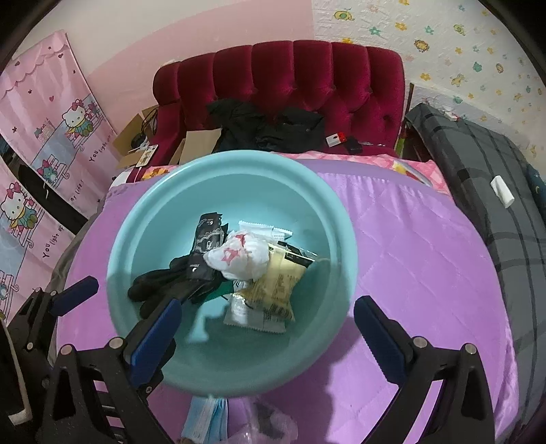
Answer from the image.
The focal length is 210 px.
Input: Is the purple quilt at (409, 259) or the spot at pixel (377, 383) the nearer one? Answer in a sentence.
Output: Looking at the purple quilt at (409, 259) and the spot at pixel (377, 383), what sits nearer the lens is the spot at pixel (377, 383).
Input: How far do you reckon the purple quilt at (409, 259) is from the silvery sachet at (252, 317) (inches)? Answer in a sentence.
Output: Measured in 3D, the distance from the purple quilt at (409, 259) to the silvery sachet at (252, 317) is 8.6 in.
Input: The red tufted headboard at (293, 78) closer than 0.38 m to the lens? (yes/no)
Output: no
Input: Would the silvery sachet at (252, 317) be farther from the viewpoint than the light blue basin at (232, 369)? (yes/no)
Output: yes
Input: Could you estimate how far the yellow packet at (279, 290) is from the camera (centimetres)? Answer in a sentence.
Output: In this image, the depth of the yellow packet at (279, 290) is roughly 20.8 cm.
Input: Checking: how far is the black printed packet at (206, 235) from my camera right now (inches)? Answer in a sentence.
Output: The estimated depth of the black printed packet at (206, 235) from the camera is 8.4 in.
